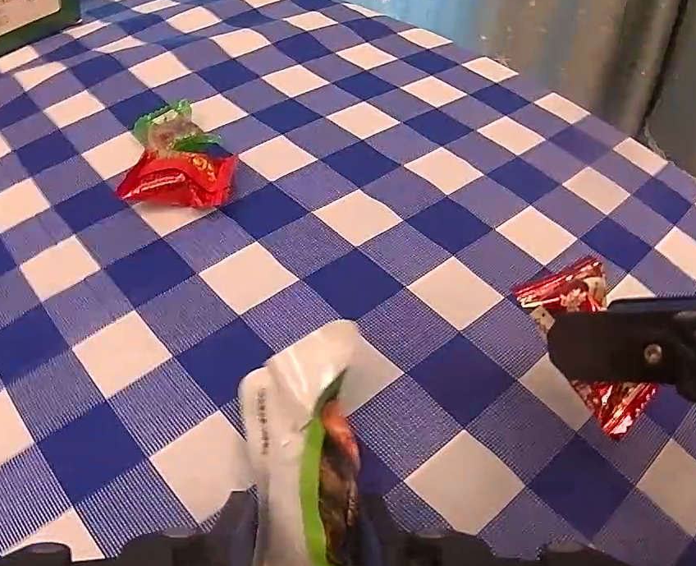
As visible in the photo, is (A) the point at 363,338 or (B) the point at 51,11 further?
(B) the point at 51,11

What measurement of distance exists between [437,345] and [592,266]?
6.3cm

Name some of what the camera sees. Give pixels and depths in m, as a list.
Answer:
- green-and-white packet (305, 462): 0.142 m

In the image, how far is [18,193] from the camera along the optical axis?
0.257m

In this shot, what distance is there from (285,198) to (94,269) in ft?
0.281

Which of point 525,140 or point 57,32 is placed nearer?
point 525,140

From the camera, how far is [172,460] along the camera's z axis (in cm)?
17.5

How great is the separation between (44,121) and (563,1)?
0.999 m

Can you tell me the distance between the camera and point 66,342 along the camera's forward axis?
0.664 ft

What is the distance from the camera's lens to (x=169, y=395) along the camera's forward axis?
191 millimetres

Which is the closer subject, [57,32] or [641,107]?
[57,32]

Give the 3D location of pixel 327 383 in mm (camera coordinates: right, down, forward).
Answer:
(-5, 25, 155)

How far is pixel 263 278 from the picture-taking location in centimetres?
22.9

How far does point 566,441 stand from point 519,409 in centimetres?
2.0

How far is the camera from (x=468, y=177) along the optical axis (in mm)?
283

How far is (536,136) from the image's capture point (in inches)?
12.44

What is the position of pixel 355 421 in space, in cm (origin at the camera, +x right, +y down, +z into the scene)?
(0.3, 4.3, 19.0)

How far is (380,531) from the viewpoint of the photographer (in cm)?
10.8
